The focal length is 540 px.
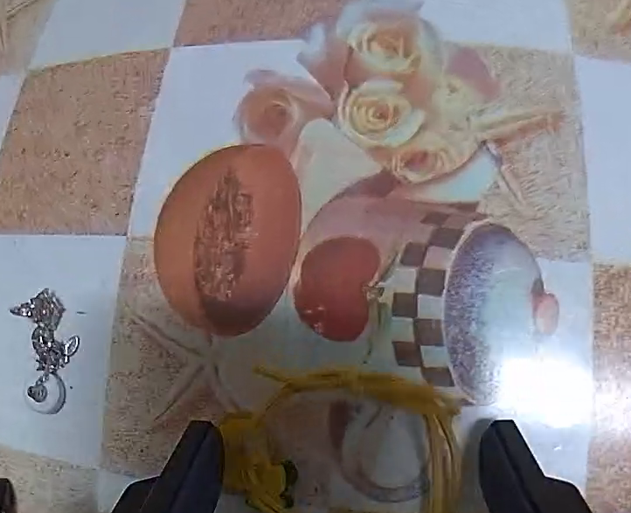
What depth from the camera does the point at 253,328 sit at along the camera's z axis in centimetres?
13.6

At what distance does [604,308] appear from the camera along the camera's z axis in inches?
4.83

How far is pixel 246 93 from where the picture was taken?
156 millimetres

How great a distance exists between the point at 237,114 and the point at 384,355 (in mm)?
82

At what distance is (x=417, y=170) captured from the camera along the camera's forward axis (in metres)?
0.141

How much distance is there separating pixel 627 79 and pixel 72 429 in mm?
194

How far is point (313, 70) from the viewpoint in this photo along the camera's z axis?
0.508 feet

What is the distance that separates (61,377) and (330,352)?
0.260ft

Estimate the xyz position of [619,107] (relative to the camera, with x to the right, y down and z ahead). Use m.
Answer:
(0.089, -0.046, 0.137)

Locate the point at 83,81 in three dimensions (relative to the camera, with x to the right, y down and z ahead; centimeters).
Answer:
(-8.2, -6.2, 17.0)

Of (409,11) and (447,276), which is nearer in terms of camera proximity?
(447,276)

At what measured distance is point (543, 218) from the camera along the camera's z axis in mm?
132

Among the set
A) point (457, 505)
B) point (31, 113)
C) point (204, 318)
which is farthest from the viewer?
point (31, 113)

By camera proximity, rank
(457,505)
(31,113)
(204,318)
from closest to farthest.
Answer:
(457,505) < (204,318) < (31,113)

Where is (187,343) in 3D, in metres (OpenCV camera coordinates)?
(-0.034, 0.022, 0.138)

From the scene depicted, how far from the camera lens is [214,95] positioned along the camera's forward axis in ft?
0.518

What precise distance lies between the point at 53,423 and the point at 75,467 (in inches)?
0.58

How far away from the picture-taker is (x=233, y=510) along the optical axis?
124mm

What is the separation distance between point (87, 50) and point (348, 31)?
95 mm

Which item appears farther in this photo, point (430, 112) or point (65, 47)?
point (65, 47)

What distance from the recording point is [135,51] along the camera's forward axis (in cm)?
16.9

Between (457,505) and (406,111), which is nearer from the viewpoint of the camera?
(457,505)

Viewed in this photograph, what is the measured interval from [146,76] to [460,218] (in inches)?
4.32
